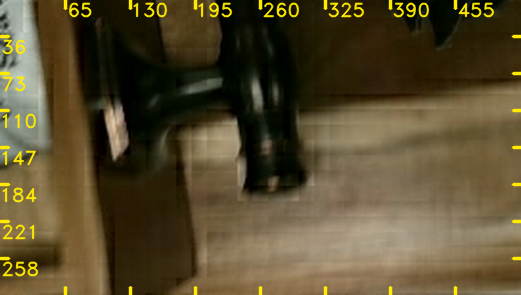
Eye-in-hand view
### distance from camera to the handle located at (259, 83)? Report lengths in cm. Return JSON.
{"estimate_cm": 21.1}

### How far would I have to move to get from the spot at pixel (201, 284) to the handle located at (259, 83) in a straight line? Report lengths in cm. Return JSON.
{"estimate_cm": 11.6}

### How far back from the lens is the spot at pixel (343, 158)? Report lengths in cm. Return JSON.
{"estimate_cm": 27.7}

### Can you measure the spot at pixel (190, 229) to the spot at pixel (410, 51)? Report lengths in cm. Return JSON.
{"estimate_cm": 13.4}

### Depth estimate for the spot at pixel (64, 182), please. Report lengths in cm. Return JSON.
{"estimate_cm": 18.8}

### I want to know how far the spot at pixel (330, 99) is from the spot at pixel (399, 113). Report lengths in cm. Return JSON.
{"estimate_cm": 3.3}

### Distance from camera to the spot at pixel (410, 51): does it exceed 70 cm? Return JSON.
{"estimate": false}

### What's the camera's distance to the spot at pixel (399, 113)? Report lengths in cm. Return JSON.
{"estimate_cm": 27.3}

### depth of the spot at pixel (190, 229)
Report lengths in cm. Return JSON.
{"estimate_cm": 28.3}

